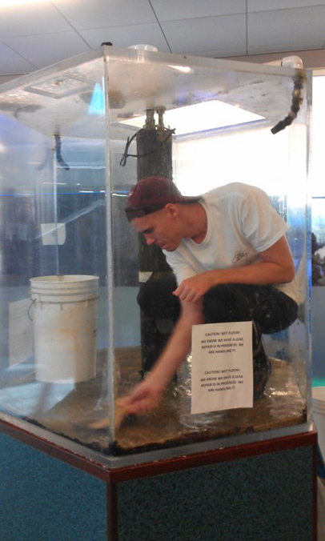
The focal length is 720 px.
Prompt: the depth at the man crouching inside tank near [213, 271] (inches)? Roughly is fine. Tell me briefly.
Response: The range from the camera to the man crouching inside tank near [213, 271] is 98in.

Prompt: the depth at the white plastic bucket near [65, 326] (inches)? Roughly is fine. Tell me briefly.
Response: The range from the camera to the white plastic bucket near [65, 326] is 103in.

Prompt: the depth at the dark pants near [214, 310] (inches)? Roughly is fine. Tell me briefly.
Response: The range from the camera to the dark pants near [214, 310] is 97in.

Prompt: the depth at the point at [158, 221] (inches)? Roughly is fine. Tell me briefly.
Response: The range from the camera to the point at [158, 221] is 98in.

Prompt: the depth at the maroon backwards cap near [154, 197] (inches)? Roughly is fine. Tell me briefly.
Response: The range from the camera to the maroon backwards cap near [154, 197] is 97in.

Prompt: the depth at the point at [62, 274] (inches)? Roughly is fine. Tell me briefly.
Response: The range from the camera to the point at [62, 274] is 105in.

